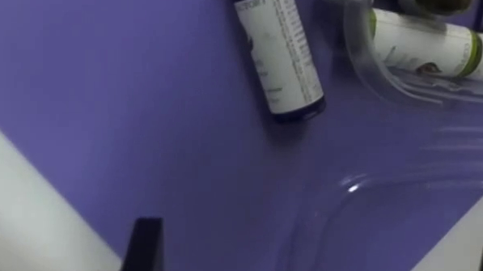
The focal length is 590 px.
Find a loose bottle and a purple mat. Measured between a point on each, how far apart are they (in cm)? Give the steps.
Loose bottle: pixel (272, 31), depth ≈ 23.9 cm
Purple mat: pixel (82, 26), depth ≈ 23.4 cm
Difference in the image plane ≈ 7.5 cm
Depth difference = 23.9 - 23.4 = 0.5 cm
Straight-line distance = sqrt(difference in the image plane^2 + depth difference^2) = sqrt(7.5^2 + 0.5^2) = 7.5 cm
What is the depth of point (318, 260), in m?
0.298
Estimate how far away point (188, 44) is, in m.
0.252
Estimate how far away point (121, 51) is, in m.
0.242
